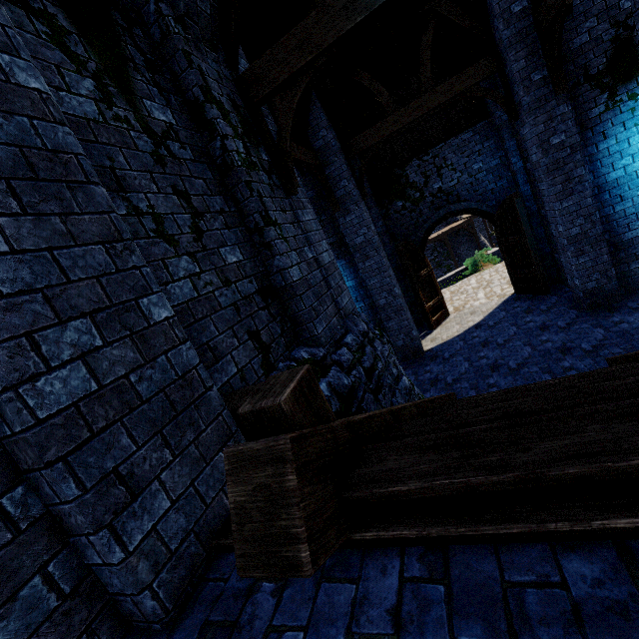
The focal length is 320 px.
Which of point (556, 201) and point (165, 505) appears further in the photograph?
point (556, 201)

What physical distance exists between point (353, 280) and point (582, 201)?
20.3 ft

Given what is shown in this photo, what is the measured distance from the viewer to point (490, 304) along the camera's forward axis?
39.4 ft

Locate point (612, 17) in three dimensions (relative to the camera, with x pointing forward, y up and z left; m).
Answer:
(6.91, 6.53, -6.34)

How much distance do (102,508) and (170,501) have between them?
1.17ft

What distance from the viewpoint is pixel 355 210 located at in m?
9.55

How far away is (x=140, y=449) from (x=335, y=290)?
152 inches

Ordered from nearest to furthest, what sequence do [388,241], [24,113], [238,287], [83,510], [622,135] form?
[83,510], [24,113], [238,287], [622,135], [388,241]

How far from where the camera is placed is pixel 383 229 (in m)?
12.2

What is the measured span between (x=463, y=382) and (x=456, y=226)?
89.7 ft

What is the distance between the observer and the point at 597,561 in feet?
3.50

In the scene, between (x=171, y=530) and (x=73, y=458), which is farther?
(x=171, y=530)

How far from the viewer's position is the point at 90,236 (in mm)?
1847

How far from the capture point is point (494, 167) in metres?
10.9

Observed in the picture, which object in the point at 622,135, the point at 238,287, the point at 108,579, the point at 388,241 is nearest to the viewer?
the point at 108,579

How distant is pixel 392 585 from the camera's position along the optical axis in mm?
1278

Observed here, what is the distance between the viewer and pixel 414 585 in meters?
1.24

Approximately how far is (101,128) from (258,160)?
78.2 inches

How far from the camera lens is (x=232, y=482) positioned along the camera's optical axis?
1426 mm

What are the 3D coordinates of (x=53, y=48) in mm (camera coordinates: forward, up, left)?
(2385, 2023, 1986)

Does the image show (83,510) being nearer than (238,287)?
Yes

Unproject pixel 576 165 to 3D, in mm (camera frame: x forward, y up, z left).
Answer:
(7660, 3698, -6164)

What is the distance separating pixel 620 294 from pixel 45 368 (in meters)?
11.3
